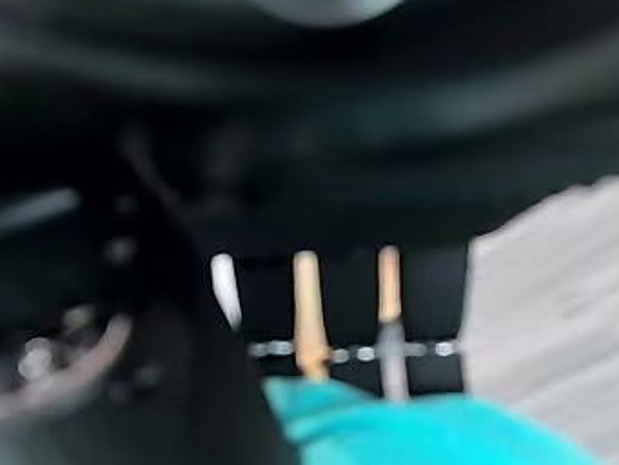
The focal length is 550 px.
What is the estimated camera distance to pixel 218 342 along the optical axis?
0.207 ft

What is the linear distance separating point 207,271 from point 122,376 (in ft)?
0.053

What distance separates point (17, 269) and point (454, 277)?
0.083 meters

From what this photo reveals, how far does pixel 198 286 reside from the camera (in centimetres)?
6.4

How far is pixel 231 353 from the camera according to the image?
0.064 metres

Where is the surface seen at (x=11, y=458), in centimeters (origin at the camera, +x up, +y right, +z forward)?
(-2.2, -2.9, 5.3)

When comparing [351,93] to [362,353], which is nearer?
[351,93]

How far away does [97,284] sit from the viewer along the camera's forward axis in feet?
0.195

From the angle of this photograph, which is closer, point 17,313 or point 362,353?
point 17,313

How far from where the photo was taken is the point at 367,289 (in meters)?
0.117

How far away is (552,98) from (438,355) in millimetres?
77

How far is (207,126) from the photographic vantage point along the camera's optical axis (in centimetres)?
5.5

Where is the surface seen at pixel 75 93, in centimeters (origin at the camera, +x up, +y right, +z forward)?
(1.2, -2.1, 5.3)

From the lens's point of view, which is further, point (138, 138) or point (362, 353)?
point (362, 353)

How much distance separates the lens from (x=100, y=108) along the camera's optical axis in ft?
0.177

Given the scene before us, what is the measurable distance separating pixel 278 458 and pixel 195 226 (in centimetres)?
3.1

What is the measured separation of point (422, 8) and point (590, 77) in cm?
1.7

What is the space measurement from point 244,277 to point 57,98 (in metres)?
0.067

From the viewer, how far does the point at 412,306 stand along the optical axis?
0.118 metres

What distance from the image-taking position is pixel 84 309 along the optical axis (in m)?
0.060

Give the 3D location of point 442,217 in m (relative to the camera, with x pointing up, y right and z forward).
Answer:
(0.002, 0.016, 0.068)
